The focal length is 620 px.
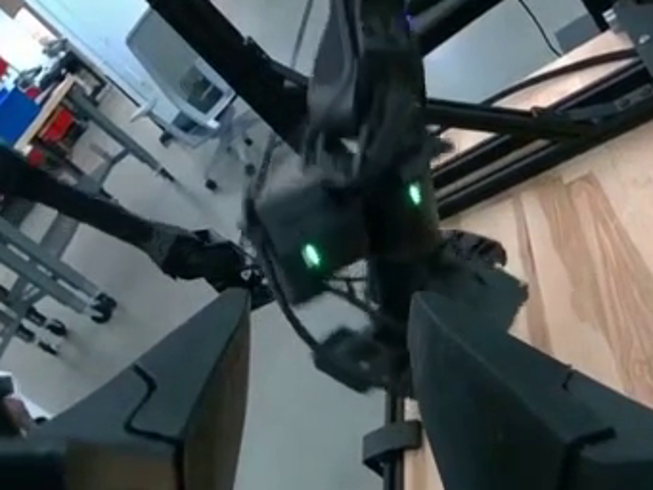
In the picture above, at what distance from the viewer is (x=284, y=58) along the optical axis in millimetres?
3988

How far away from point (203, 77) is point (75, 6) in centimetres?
98.3

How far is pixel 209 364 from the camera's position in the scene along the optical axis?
7.5cm

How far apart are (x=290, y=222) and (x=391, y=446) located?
266 mm

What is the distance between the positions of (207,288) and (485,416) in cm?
284.0

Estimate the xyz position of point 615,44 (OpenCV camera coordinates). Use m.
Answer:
(0.314, -0.219, 0.691)

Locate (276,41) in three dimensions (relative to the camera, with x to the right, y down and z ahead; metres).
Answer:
(-0.356, -1.439, 4.279)

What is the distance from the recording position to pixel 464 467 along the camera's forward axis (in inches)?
3.37

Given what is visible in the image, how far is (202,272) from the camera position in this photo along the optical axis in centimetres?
81.7

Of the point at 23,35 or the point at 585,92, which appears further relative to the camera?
the point at 23,35

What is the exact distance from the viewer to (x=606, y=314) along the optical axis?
20.10 inches

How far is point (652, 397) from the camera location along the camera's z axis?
451 mm

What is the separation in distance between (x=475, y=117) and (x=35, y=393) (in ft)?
11.373

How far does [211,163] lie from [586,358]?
346.1cm

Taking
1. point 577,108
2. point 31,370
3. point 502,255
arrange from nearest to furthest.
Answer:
point 502,255 → point 577,108 → point 31,370

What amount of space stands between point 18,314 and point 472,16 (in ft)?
10.631

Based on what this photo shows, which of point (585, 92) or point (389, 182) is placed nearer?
point (389, 182)

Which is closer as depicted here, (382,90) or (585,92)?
(382,90)

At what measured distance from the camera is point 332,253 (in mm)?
385

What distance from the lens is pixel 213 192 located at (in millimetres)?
3557

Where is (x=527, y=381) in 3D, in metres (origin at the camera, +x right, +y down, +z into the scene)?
(0.023, 0.016, 0.074)

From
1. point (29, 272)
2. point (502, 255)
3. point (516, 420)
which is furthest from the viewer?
point (29, 272)

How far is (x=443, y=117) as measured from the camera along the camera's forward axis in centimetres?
62.1
